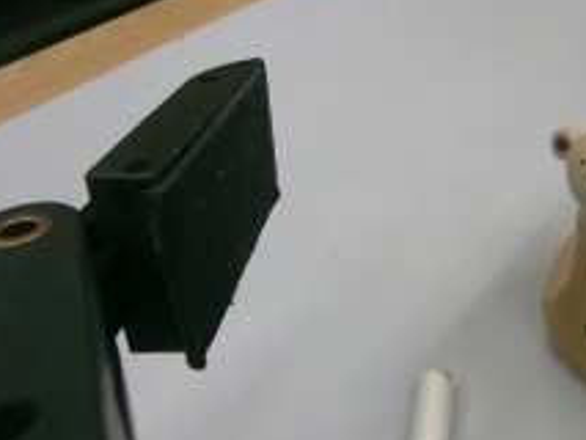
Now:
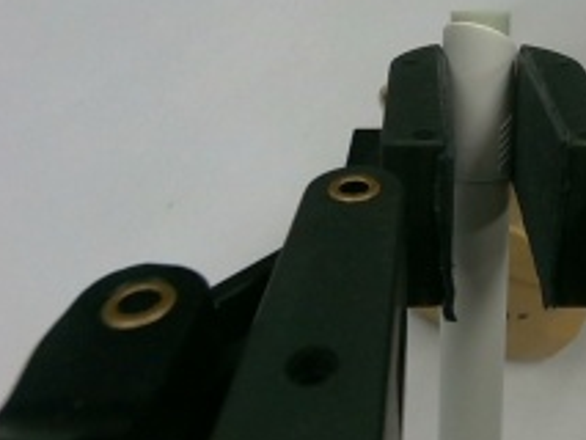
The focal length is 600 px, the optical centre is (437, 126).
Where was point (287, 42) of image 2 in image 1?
[437, 102]
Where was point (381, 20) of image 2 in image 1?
[527, 81]
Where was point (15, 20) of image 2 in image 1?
hidden
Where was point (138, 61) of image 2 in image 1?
[303, 120]
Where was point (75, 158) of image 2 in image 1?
hidden
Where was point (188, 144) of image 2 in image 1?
[347, 196]
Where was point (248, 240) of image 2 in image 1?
[406, 291]
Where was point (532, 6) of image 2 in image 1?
out of view
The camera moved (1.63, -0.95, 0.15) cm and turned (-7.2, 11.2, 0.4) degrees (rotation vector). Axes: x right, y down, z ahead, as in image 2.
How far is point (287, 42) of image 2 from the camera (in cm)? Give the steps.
In image 1: (437, 102)
Lens distortion: small
With the camera's turn undone = (437, 102) rotated by (7.2, -11.2, -0.4) degrees = (317, 25)
Disparity in x = 317 − 287 = 30 px
Pixels from centre = 317 − 437 = -120 px
Depth = (focal length × move right − pixels from centre × move ahead) ÷ disparity = (600 × 1.63 − (-120) × 0.15) ÷ 30 = (978 − (-18)) ÷ 30 = 996 ÷ 30 = 33.2 cm
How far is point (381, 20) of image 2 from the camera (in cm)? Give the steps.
In image 1: (527, 81)
Lens distortion: small
With the camera's turn undone = (527, 81) rotated by (7.2, -11.2, -0.4) degrees = (409, 4)
Disparity in x = 409 − 381 = 28 px
Pixels from centre = 409 − 437 = -28 px
Depth = (focal length × move right − pixels from centre × move ahead) ÷ disparity = (600 × 1.63 − (-28) × 0.15) ÷ 28 = (978 − (-4.2)) ÷ 28 = 982.2 ÷ 28 = 35.1 cm
